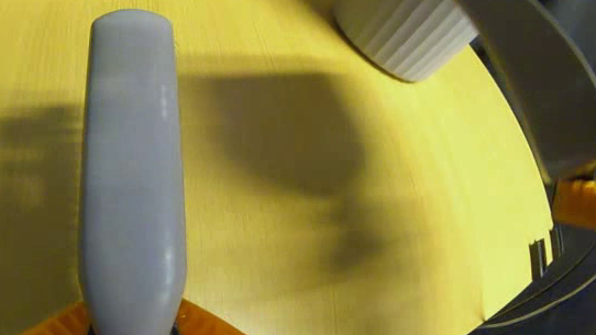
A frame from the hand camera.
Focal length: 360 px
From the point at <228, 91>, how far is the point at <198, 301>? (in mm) Around 200 millimeters, point to point.
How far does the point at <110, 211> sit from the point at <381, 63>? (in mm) Best guess: 432 millimeters.
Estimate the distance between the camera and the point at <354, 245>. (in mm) Roughly 299 millimeters from the viewpoint.
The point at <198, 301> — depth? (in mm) Around 212 millimeters.
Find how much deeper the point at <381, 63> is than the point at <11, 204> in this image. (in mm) It's 286 millimeters deeper.
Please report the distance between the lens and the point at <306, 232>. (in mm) 279 millimeters, roughly.
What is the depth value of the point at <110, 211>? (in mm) It's 93 millimeters away.
